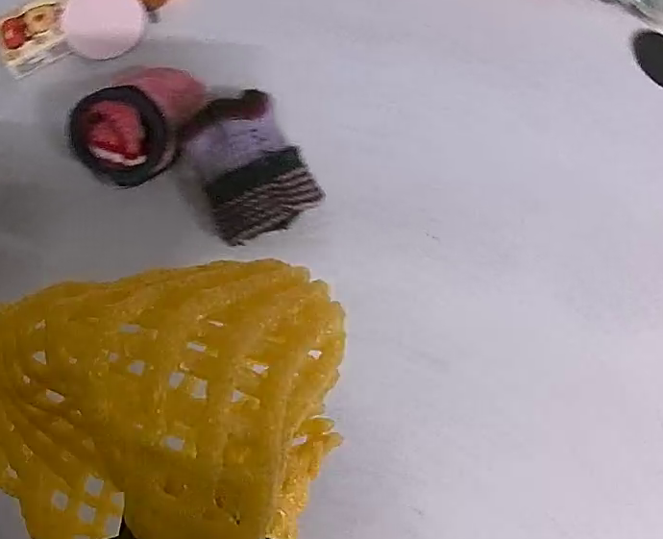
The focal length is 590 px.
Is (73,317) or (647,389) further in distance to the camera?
(647,389)

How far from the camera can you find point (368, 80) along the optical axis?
0.35m

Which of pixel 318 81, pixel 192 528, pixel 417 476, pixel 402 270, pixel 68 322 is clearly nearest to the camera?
pixel 192 528

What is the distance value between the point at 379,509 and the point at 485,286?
0.425ft

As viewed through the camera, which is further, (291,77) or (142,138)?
(291,77)

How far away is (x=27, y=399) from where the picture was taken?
101 millimetres

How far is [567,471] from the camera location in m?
0.29

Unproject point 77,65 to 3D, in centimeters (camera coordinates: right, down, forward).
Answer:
(-16.1, -14.2, 35.5)

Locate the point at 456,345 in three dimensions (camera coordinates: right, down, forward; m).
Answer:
(0.067, 0.038, 0.307)

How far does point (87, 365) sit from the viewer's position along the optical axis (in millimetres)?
94

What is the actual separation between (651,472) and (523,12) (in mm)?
302

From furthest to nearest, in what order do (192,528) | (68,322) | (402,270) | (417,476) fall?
(402,270), (417,476), (68,322), (192,528)

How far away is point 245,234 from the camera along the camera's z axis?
0.953ft

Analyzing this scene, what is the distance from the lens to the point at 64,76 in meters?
0.35

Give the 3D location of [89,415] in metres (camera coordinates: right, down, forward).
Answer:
(-0.040, 0.024, 0.091)

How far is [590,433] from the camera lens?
296mm

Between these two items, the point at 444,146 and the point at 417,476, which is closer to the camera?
the point at 417,476

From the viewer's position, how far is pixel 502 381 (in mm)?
302

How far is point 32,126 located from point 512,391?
329 millimetres

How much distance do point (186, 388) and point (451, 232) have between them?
25.3 centimetres

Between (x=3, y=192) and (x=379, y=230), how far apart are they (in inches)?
8.98

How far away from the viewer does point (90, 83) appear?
1.149 ft

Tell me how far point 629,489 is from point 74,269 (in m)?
0.34
